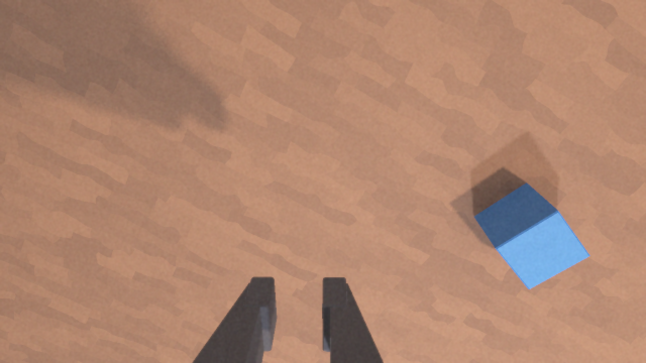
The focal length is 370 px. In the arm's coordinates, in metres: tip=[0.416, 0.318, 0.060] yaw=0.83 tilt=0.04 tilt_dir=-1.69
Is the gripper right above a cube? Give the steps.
Cube: pixel (531, 236)
Where the gripper would land: (317, 171)
Gap right in the image: about 0.121 m
Gap up in the image: about -0.023 m
Image right, in the arm's axes = (cos(yaw), sin(yaw)) = (cos(0.83), sin(0.83)) = (0.675, 0.738)
Image up, in the arm's axes = (-sin(yaw), cos(yaw)) = (-0.738, 0.675)
Move = gap right * image right + gap up * image up = 0.121 * (0.675, 0.738) + (-0.023) * (-0.738, 0.675) = (0.099, 0.074) m
Target = tip + move = (0.416, 0.318) + (0.099, 0.074) = (0.515, 0.392) m
Length of the move = sqrt(0.099^2 + 0.074^2) = 0.124 m
Lined up (within 0.02 m)? 0.124 >= 0.02, so no
